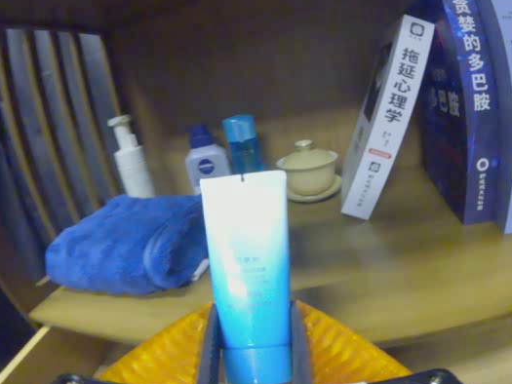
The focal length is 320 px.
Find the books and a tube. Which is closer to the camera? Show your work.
Books: at (462, 112), depth ≈ 24.0 cm
Tube: at (248, 264), depth ≈ 12.1 cm
Compare the depths: 12.1 < 24.0
Answer: tube
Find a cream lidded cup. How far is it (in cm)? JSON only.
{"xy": [309, 169], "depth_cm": 38.9}
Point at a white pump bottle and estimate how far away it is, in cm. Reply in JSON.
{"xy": [133, 158], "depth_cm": 43.0}
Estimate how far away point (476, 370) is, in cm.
20.1
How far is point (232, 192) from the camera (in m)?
0.13
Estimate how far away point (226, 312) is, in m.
0.12
